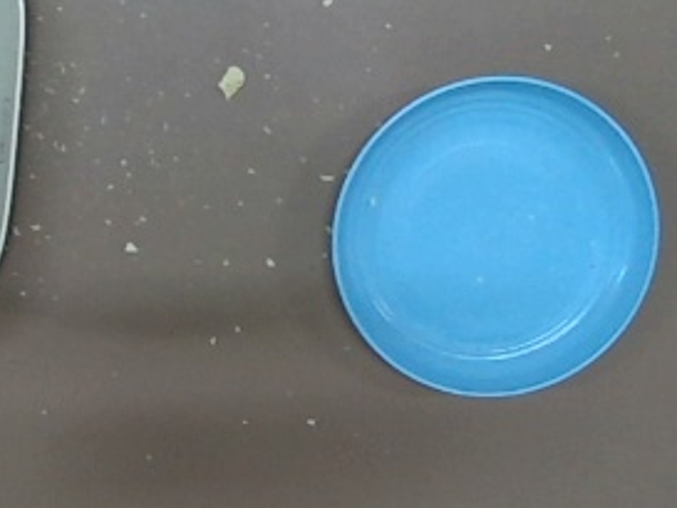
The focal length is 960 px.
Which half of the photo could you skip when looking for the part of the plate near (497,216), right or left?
Left
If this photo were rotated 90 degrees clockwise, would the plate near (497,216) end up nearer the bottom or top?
Bottom
